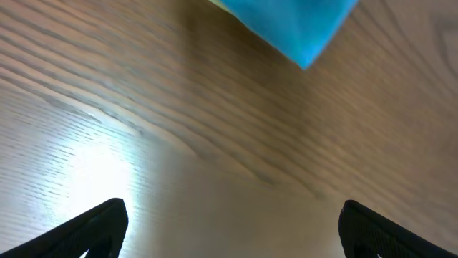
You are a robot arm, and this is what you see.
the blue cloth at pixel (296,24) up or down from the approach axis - up
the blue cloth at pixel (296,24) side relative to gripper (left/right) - right
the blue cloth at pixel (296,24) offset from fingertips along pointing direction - 14.2 centimeters
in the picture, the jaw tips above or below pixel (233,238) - above
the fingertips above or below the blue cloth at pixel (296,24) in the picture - below
